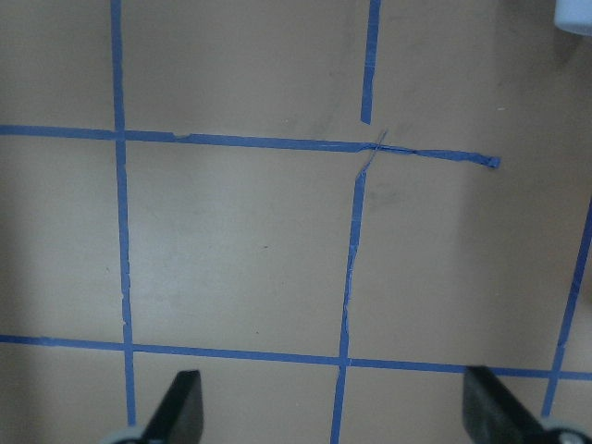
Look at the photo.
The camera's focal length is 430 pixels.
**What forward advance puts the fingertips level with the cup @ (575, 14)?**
About 21.3 centimeters.

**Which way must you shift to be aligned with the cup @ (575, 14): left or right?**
Right.

